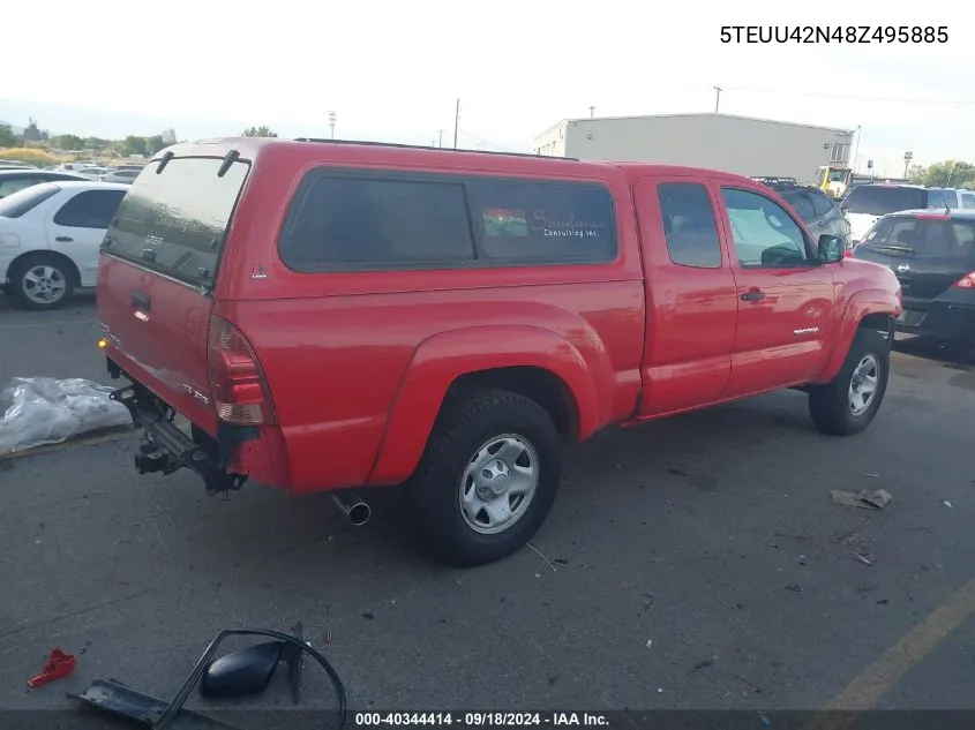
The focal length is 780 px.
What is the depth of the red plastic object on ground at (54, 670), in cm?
295.3
